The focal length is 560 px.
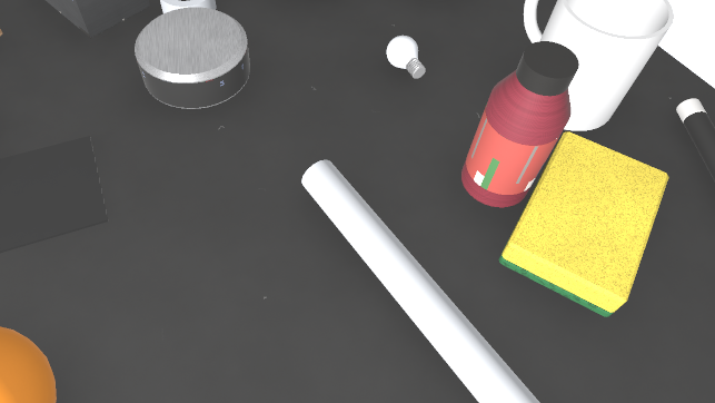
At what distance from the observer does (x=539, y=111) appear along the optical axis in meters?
0.323

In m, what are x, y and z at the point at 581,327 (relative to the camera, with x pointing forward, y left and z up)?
(0.346, -0.135, -0.076)

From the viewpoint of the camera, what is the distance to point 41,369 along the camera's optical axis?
0.860 feet

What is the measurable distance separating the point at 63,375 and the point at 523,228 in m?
0.284

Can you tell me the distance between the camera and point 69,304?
327 millimetres

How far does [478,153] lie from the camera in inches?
14.47

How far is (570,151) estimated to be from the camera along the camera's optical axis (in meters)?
0.393

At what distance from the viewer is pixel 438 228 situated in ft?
1.240

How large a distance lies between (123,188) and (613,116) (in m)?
0.372

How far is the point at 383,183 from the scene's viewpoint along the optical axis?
39.6 cm

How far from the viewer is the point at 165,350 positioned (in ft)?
1.037

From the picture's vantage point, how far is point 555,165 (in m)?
0.385

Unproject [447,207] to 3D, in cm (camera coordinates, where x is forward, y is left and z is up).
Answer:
(38.8, -6.2, -0.4)

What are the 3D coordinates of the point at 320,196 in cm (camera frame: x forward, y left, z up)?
(36.2, 2.4, 0.3)
